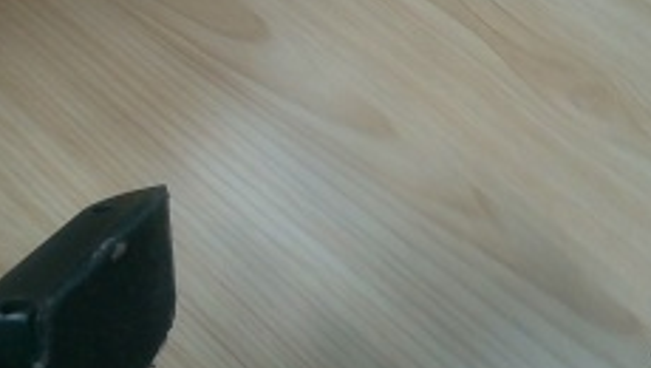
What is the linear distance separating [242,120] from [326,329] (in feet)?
0.21

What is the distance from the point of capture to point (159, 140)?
0.550 feet

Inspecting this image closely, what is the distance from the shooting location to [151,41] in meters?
0.18

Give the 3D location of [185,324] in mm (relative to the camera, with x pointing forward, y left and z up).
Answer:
(144, 32, -33)

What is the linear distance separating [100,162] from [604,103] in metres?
0.15

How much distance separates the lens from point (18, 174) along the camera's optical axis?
0.16 m

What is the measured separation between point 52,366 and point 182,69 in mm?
127

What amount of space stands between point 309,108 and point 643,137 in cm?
10.6

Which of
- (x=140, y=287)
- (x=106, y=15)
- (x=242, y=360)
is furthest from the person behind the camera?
(x=106, y=15)

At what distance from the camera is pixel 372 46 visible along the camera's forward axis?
193 mm

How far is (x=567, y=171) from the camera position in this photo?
179 mm

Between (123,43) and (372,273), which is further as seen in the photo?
(123,43)

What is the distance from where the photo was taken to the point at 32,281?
6.9cm

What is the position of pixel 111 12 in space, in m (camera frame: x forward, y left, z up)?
(0.187, 0.063, 0.051)

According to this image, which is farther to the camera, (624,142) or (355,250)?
(624,142)

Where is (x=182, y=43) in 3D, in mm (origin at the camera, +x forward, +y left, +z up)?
(185, 42, 41)

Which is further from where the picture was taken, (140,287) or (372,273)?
(372,273)

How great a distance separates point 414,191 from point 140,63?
8.6 cm

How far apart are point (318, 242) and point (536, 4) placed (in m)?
0.12

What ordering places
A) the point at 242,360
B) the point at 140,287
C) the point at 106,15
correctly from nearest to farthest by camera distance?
the point at 140,287 < the point at 242,360 < the point at 106,15

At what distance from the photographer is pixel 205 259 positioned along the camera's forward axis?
6.03 inches

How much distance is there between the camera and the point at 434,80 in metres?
0.19

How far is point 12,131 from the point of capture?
16.3cm
